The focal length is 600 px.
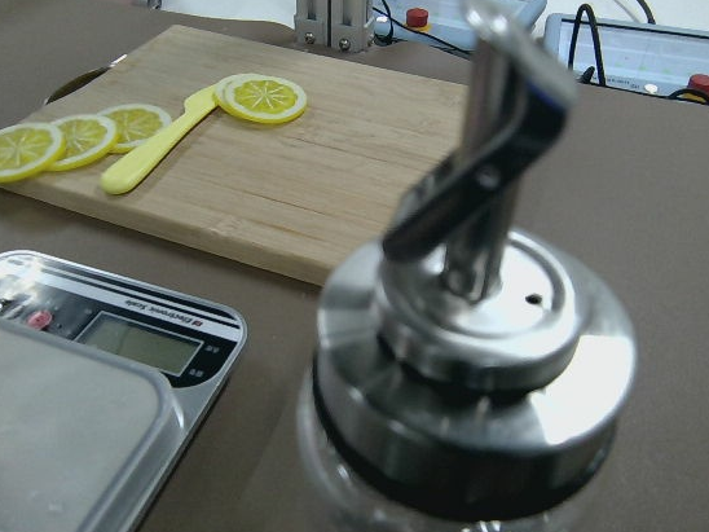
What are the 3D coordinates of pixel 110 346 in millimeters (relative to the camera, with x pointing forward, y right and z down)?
(269, -109, 36)

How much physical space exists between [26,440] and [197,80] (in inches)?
12.64

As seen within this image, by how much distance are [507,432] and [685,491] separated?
21.5 cm

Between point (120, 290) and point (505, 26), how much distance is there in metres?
0.264

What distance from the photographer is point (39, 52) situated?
523mm

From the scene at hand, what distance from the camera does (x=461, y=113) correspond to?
17.72 inches

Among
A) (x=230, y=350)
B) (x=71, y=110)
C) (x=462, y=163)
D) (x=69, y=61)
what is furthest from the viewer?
(x=69, y=61)

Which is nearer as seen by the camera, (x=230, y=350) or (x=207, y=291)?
(x=230, y=350)

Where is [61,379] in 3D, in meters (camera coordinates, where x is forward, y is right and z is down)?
(0.233, -0.113, 0.044)

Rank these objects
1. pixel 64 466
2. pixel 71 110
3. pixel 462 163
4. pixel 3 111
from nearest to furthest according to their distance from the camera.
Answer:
pixel 462 163 → pixel 64 466 → pixel 71 110 → pixel 3 111

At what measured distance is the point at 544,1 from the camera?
843mm

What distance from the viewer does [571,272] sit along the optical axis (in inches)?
3.64

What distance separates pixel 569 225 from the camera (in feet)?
1.221

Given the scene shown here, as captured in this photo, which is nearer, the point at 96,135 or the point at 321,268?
the point at 321,268

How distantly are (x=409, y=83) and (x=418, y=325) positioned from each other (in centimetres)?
41.6

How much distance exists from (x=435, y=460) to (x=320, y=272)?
9.51 inches

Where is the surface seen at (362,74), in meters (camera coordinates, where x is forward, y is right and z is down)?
(0.479, 0.007, -0.152)

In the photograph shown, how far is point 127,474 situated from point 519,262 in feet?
0.560

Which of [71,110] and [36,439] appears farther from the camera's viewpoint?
[71,110]

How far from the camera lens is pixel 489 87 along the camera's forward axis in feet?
0.228

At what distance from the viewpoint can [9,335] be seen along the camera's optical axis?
0.813 ft

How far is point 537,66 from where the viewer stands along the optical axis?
6.6cm

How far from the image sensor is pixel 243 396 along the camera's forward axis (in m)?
0.273
